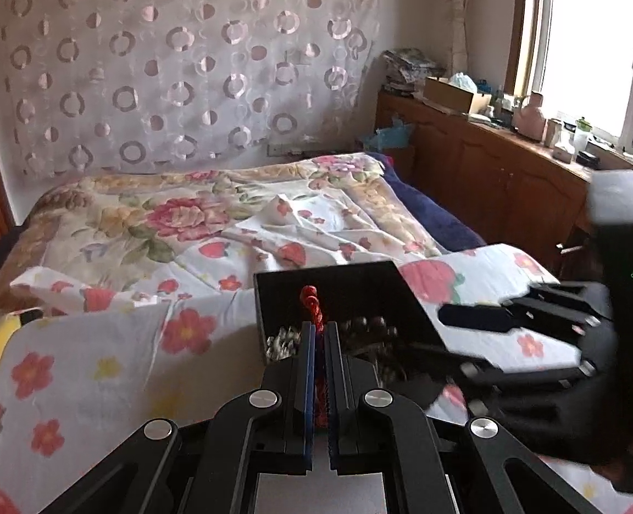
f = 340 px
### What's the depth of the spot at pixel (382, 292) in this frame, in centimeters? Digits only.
30.8

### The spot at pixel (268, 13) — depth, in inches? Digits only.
59.9

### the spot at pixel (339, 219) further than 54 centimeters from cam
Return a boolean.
True

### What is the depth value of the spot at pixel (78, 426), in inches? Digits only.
7.6

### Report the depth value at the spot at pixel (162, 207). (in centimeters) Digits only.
101.4

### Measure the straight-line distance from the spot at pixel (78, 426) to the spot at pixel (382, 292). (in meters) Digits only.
0.293

